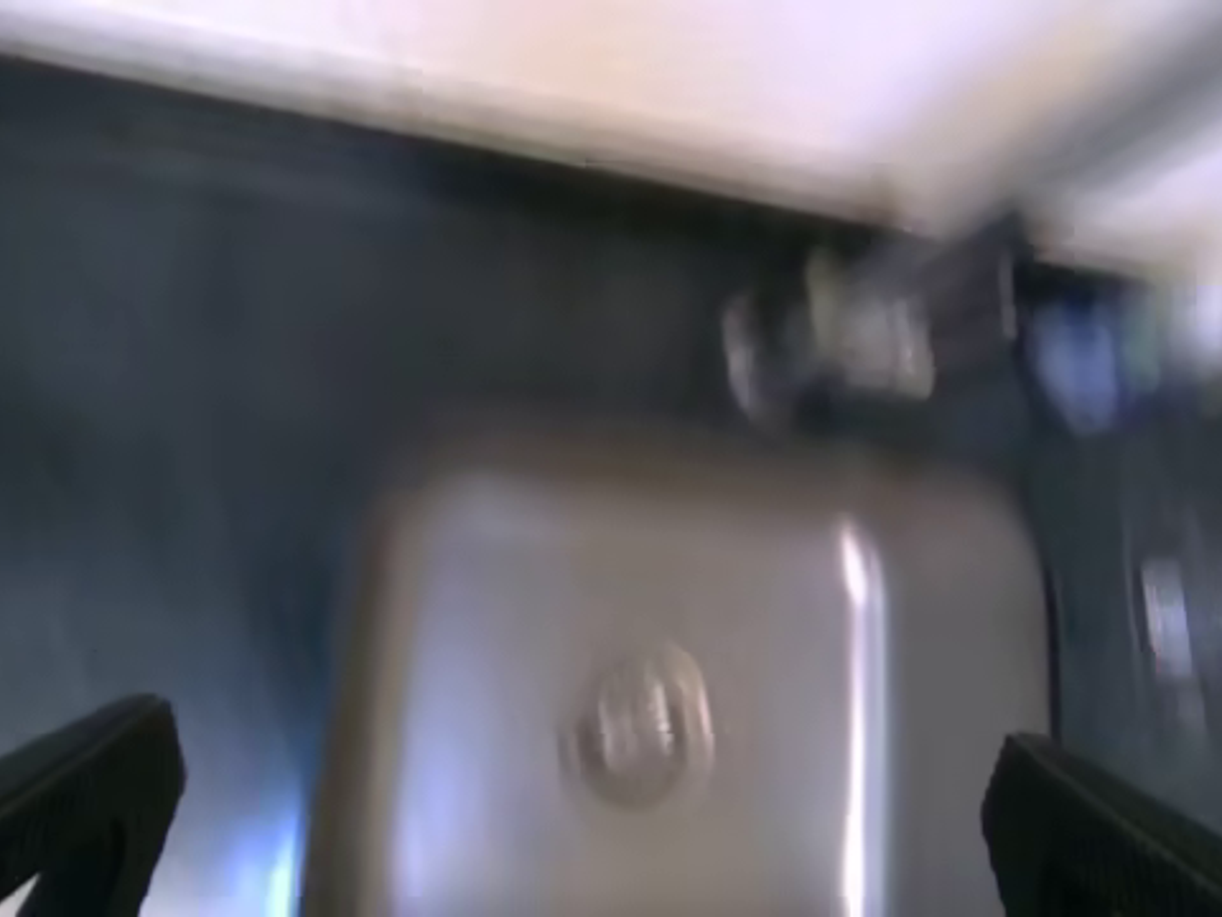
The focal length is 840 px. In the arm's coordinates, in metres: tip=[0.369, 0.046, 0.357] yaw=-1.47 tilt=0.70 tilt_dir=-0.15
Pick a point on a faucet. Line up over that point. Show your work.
Faucet: pixel (866, 332)
Going straight down, the gripper lands at: (446, 636)
Offset right in the image: about 0.206 m
Offset up in the image: about 0.163 m
Image right, in the arm's axes = (cos(yaw), sin(yaw)) = (cos(-1.47), sin(-1.47)) = (0.101, -0.995)
Image up, in the arm's axes = (-sin(yaw), cos(yaw)) = (0.995, 0.101)
Move = offset right * image right + offset up * image up = 0.206 * (0.101, -0.995) + 0.163 * (0.995, 0.101) = (0.183, -0.189) m
New position = tip + move = (0.369, 0.046) + (0.183, -0.189) = (0.552, -0.143) m
Distance to move = sqrt(0.183^2 + (-0.189)^2) = 0.263 m
Lined up already (within 0.02 m)? 0.263 >= 0.02, so no
